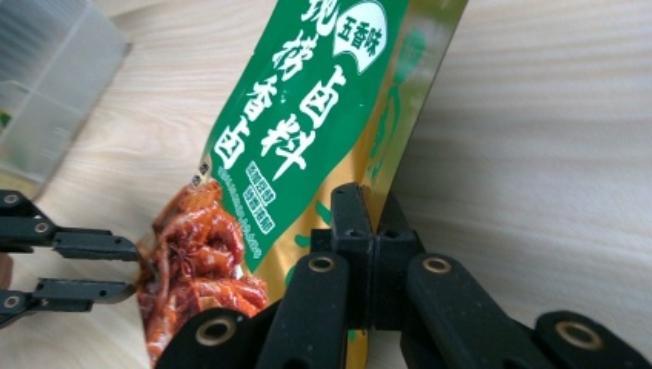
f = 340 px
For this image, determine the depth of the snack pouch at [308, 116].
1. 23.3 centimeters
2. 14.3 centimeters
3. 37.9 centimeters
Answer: 2
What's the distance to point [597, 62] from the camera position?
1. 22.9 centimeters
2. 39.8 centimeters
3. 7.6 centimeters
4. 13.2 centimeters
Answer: 4
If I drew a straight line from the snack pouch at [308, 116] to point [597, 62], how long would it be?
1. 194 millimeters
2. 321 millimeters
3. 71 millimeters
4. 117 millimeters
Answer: 4
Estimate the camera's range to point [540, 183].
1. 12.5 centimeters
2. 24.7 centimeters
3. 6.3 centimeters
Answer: 1
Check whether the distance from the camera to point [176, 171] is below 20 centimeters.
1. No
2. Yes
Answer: 1
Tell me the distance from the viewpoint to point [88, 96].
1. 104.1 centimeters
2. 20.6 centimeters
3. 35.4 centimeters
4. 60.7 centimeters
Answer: 3
